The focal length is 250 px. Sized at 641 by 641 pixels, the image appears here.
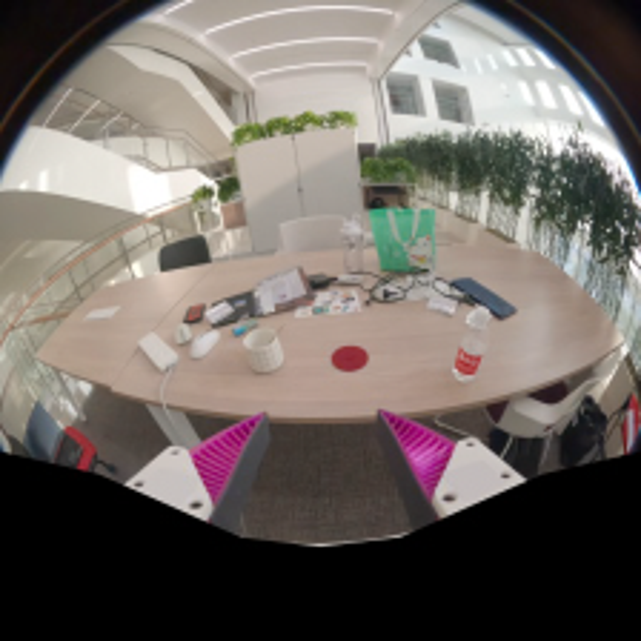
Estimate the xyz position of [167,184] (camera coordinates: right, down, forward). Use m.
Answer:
(-2.993, -2.600, 3.599)

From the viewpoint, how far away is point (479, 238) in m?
2.779

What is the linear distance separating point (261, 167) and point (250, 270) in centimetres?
225.5

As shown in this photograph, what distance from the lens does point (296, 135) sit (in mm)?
2435

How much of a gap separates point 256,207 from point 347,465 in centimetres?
300.9

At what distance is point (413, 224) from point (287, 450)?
1.176 meters

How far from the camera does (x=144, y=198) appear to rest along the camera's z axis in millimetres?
3011

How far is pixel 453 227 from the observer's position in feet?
11.191

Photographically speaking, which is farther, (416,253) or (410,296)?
(416,253)

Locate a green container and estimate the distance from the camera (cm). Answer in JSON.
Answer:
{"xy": [404, 241], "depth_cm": 89.0}

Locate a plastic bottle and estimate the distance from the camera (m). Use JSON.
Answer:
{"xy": [470, 361], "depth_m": 0.455}

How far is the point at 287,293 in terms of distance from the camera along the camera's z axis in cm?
87.6

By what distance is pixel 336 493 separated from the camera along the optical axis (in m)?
0.916

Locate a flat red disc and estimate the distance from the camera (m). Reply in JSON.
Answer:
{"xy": [350, 359], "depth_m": 0.600}

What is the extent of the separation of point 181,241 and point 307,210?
177.5 cm

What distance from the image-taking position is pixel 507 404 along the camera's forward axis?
0.454 metres

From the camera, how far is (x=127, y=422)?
1247 millimetres

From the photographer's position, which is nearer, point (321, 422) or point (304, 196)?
point (321, 422)

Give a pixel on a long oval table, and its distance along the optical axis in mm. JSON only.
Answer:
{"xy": [402, 379], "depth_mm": 527}

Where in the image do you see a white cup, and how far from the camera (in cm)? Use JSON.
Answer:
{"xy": [264, 350], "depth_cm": 55.0}

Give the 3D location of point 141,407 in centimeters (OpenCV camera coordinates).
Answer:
(-131.2, 64.6, 137.1)

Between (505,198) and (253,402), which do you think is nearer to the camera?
(253,402)
